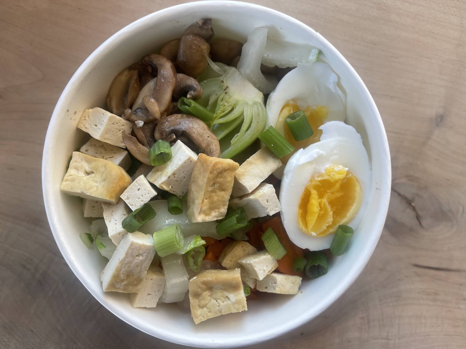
The z-distance from the camera to the green onion slice seen at (195, 109) is 18cm.
Looking through the camera, the green vegetable seen at (234, 109) is about 19cm away.
The distance from the camera to the soft boiled egg half seen at (325, 187) is 18cm.
